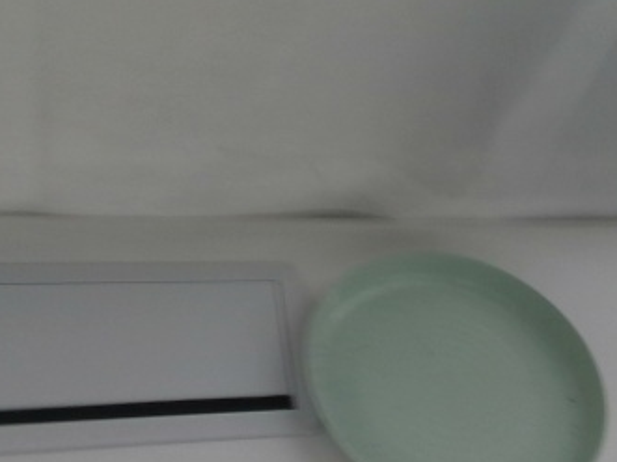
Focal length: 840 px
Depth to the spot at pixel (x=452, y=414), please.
Roughly 19.1 inches.
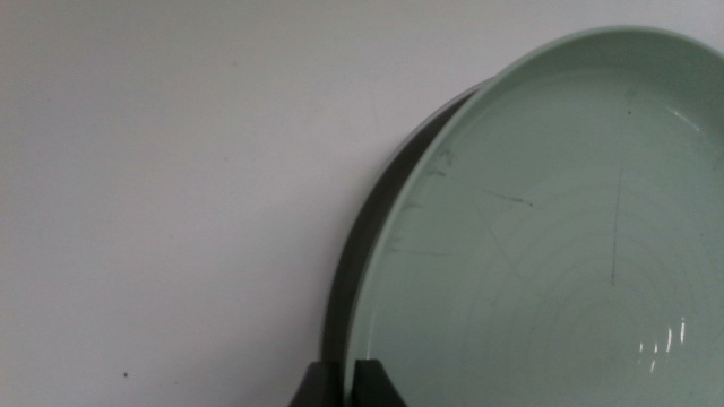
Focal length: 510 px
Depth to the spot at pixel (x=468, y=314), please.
Roughly 5.5 inches.
